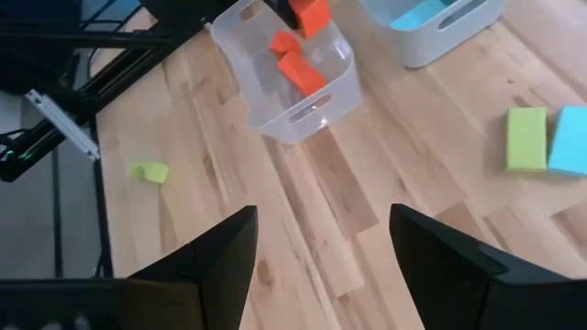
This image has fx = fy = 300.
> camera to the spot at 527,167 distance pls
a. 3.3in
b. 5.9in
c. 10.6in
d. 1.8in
c. 10.6in
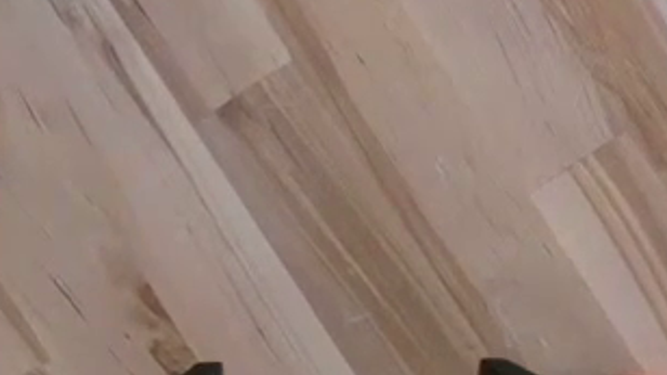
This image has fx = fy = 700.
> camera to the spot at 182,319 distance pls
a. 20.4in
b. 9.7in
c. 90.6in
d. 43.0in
b. 9.7in
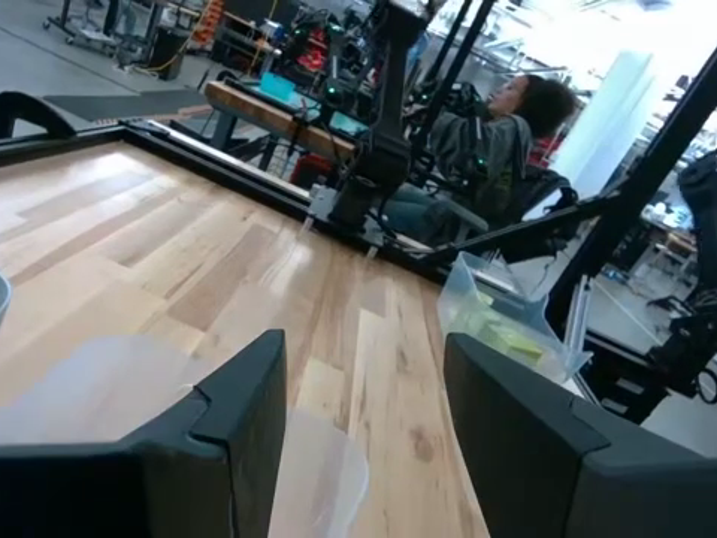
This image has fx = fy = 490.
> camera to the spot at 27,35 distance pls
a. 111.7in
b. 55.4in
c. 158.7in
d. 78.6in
c. 158.7in
